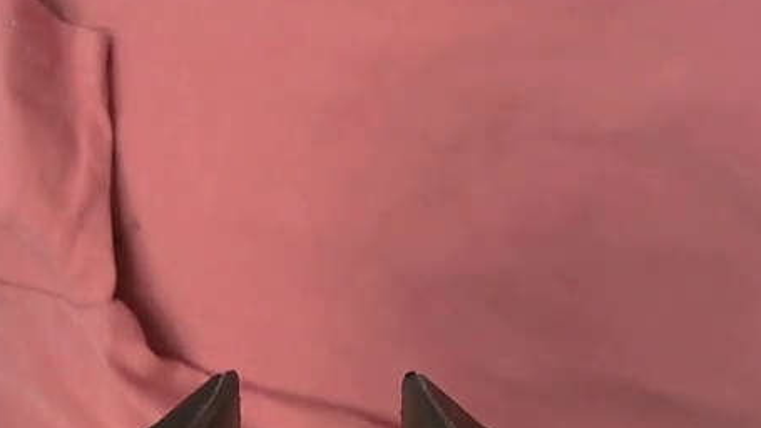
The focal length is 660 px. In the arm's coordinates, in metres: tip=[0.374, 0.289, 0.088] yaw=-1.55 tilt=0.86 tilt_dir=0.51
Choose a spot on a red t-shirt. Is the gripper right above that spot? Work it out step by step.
Red t-shirt: pixel (445, 117)
Spot straight below the gripper: (425, 340)
Gap right in the picture ~ 0.006 m
Gap up in the picture ~ 0.068 m
Picture right, in the arm's axes = (cos(yaw), sin(yaw)) = (cos(-1.55), sin(-1.55)) = (0.021, -1.000)
Picture up, in the arm's axes = (-sin(yaw), cos(yaw)) = (1.000, 0.021)
Move = gap right * picture right + gap up * picture up = 0.006 * (0.021, -1.000) + 0.068 * (1.000, 0.021) = (0.068, -0.005) m
New position = tip + move = (0.374, 0.289) + (0.068, -0.005) = (0.442, 0.284) m
Distance to move = sqrt(0.068**2 + (-0.005)**2) = 0.068 m
Lined up (within 0.02 m)? 0.068 >= 0.02, so no
